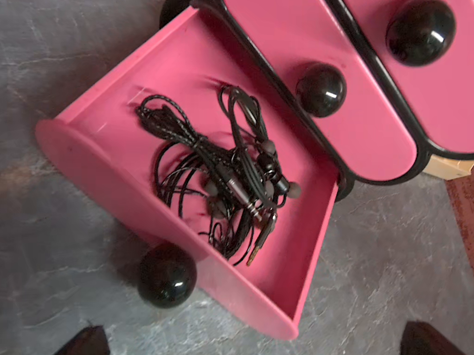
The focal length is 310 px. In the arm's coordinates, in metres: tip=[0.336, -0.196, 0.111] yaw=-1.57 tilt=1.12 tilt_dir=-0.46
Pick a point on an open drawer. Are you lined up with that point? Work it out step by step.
Open drawer: pixel (102, 117)
Going straight down, the gripper lands at: (120, 336)
Gap right in the picture: about -0.036 m
Gap up in the picture: about 0.104 m
Picture right, in the arm's axes = (cos(yaw), sin(yaw)) = (cos(-1.57), sin(-1.57)) = (0.001, -1.000)
Picture up, in the arm's axes = (-sin(yaw), cos(yaw)) = (1.000, 0.001)
Move = gap right * picture right + gap up * picture up = -0.036 * (0.001, -1.000) + 0.104 * (1.000, 0.001) = (0.104, 0.036) m
New position = tip + move = (0.336, -0.196) + (0.104, 0.036) = (0.440, -0.160) m
Distance to move = sqrt(0.104^2 + 0.036^2) = 0.110 m
Lined up (within 0.02 m)? 0.110 >= 0.02, so no
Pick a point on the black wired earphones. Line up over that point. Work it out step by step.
Black wired earphones: pixel (219, 171)
Going straight down, the gripper lands at: (120, 336)
Gap right in the picture: about 0.032 m
Gap up in the picture: about 0.087 m
Picture right, in the arm's axes = (cos(yaw), sin(yaw)) = (cos(-1.57), sin(-1.57)) = (0.001, -1.000)
Picture up, in the arm's axes = (-sin(yaw), cos(yaw)) = (1.000, 0.001)
Move = gap right * picture right + gap up * picture up = 0.032 * (0.001, -1.000) + 0.087 * (1.000, 0.001) = (0.087, -0.032) m
New position = tip + move = (0.336, -0.196) + (0.087, -0.032) = (0.423, -0.228) m
Distance to move = sqrt(0.087^2 + (-0.032)^2) = 0.093 m
Already lined up (within 0.02 m)? 0.093 >= 0.02, so no
